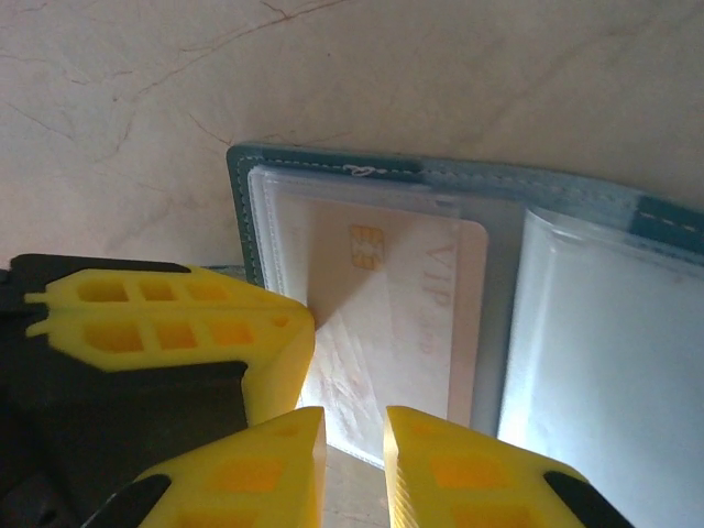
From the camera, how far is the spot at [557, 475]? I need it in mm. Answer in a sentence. The camera sees the spot at [557, 475] at a depth of 62 mm.
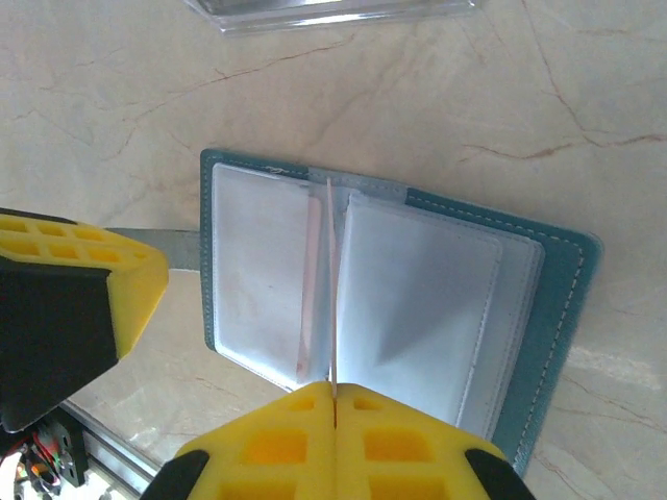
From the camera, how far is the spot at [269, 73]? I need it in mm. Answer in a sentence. The camera sees the spot at [269, 73] at a depth of 158 mm.
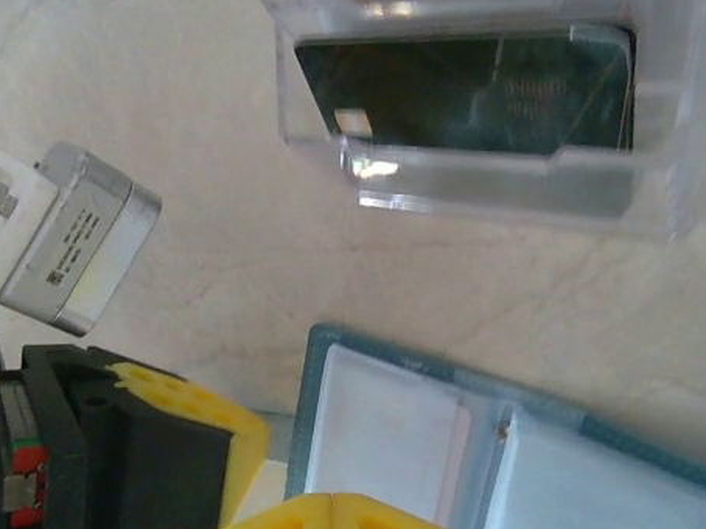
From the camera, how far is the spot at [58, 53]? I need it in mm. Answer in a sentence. The camera sees the spot at [58, 53] at a depth of 301 mm.
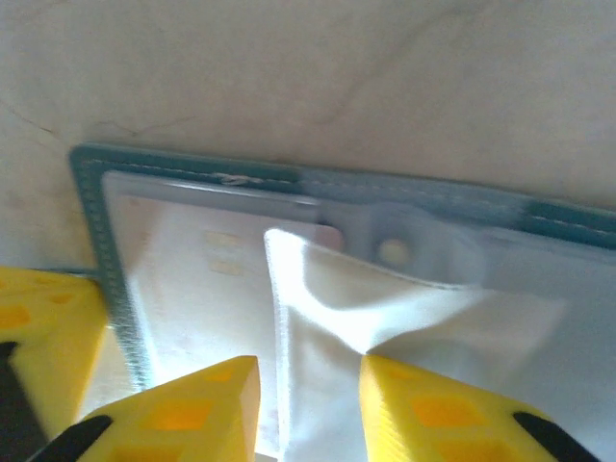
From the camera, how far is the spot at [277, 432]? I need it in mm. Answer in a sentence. The camera sees the spot at [277, 432] at a depth of 117 mm.
